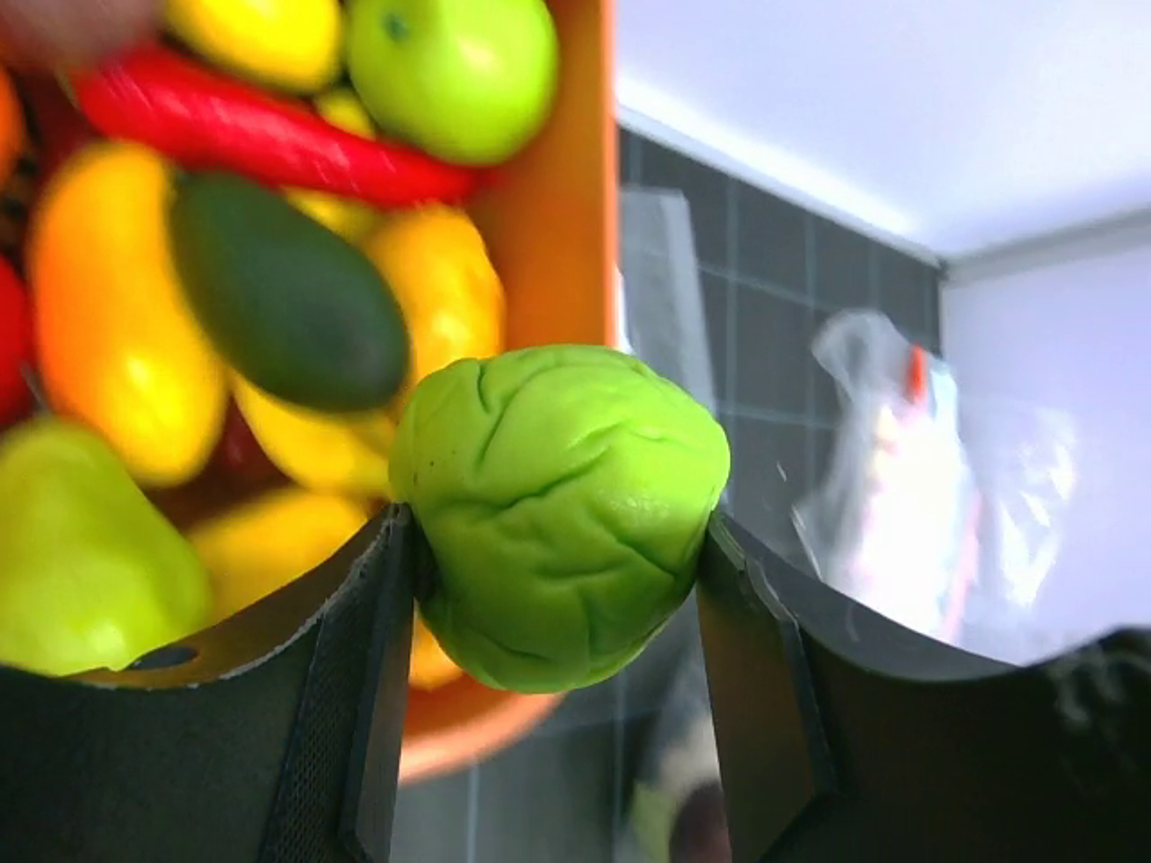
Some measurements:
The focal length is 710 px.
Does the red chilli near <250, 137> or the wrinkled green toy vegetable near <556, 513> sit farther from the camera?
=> red chilli
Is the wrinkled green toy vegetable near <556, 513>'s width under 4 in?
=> Yes.
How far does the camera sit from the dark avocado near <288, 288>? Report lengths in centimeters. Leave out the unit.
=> 22.0
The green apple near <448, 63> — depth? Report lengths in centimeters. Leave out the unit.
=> 24.8
